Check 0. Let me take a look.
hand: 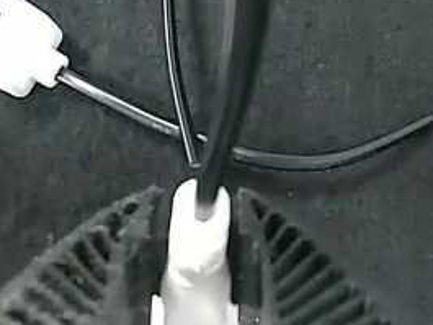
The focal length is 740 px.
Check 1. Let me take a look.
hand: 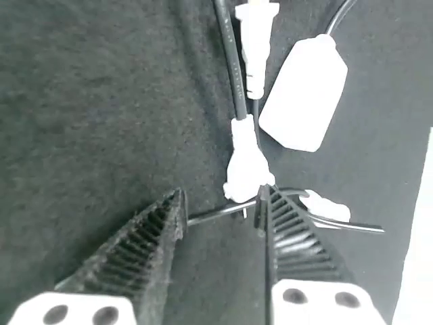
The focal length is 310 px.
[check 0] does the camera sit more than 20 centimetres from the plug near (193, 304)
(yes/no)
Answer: No.
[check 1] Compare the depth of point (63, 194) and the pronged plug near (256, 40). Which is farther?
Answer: pronged plug near (256, 40)
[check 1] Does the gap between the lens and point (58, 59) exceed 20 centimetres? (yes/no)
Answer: No.
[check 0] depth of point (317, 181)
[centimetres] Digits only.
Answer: 23.8
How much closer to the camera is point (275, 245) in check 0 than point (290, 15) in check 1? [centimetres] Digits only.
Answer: 3.6
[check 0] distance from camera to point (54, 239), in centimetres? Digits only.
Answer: 24.8
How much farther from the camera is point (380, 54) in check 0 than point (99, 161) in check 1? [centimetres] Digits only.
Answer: 12.8
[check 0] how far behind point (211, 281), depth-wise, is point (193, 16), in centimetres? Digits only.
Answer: 12.3
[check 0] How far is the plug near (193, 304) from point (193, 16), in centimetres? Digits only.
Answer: 14.2
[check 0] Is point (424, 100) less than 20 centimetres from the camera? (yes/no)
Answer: No.
